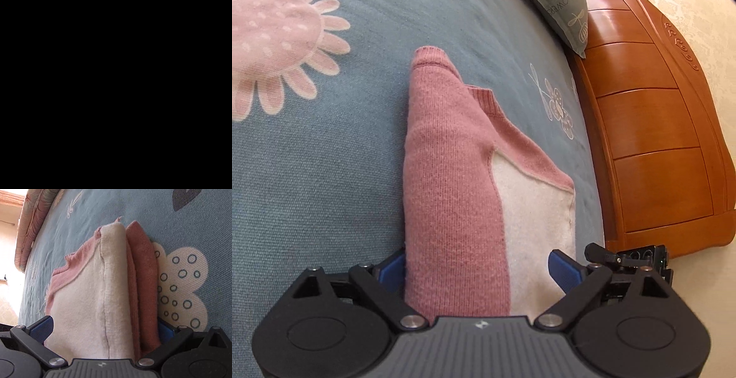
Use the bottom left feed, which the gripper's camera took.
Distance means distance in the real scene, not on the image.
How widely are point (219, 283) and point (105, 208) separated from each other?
9.28 inches

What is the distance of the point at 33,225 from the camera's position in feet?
3.304

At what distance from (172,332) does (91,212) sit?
304 millimetres

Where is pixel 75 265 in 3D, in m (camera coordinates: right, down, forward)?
(-0.068, -0.031, 0.248)

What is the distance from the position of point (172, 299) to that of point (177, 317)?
0.058ft

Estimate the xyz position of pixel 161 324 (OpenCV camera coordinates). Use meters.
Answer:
(0.037, 0.033, 0.117)

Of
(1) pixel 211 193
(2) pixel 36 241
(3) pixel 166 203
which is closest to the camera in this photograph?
(1) pixel 211 193

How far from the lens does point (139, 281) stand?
0.144m

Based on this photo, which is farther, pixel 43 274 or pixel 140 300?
pixel 43 274

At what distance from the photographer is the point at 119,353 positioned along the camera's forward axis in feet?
0.367

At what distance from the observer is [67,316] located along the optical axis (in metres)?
0.200

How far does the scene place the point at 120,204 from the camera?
225mm

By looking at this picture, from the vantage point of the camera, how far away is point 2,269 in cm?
179.5

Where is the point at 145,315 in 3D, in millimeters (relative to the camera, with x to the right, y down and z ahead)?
(26, 28, 130)

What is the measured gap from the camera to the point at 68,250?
387 mm

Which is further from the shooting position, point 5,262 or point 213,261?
point 5,262

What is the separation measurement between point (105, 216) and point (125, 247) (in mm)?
150

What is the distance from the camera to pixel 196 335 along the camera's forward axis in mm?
81

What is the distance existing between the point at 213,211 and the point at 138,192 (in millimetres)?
124

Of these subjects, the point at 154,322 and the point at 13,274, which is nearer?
the point at 154,322

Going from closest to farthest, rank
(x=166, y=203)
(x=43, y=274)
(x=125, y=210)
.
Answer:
(x=166, y=203) → (x=125, y=210) → (x=43, y=274)

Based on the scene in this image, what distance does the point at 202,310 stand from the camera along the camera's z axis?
0.355ft

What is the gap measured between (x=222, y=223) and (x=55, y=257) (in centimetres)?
49.4
